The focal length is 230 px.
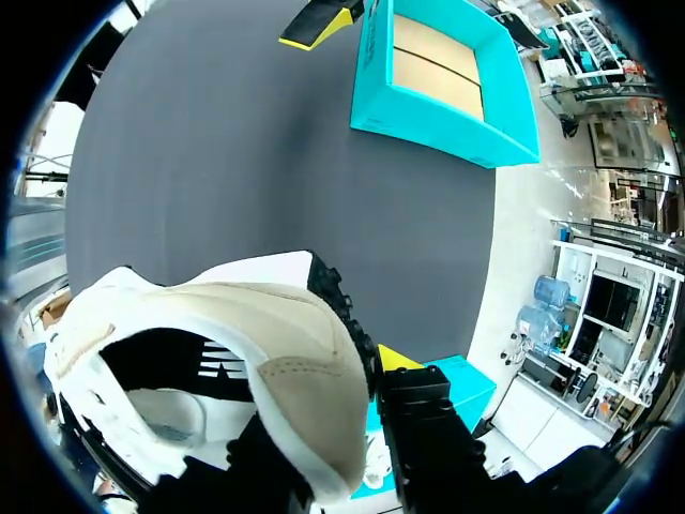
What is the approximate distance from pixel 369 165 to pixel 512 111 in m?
0.316

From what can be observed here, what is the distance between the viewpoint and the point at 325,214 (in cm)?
32.1

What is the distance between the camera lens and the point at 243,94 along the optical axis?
0.242 meters

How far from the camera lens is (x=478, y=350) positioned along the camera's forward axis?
1.662m

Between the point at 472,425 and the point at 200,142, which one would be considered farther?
the point at 472,425

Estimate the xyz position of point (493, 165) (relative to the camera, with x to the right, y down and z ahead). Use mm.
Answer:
(270, -195, 355)

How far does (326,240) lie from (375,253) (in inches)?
3.12

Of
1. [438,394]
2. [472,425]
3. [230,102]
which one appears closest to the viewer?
[438,394]

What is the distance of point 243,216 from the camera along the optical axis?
0.286 meters

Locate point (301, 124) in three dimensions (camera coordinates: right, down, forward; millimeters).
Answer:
(-83, -206, 281)

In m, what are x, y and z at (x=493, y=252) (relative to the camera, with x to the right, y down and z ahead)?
(1.027, -0.087, 1.472)

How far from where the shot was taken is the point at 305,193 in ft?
1.003

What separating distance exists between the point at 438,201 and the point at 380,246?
0.135 meters

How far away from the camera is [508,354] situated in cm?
184.3

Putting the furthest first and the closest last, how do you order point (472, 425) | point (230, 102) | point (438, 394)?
1. point (472, 425)
2. point (230, 102)
3. point (438, 394)

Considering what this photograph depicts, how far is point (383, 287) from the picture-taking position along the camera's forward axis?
37.1 cm

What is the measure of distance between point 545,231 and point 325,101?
2.409 m

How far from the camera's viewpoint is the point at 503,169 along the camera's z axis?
1368 millimetres

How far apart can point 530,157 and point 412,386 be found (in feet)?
1.269

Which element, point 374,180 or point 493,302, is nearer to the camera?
point 374,180

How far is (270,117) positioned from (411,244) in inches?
12.08

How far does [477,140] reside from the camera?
0.265m

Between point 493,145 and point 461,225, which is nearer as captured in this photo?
point 493,145
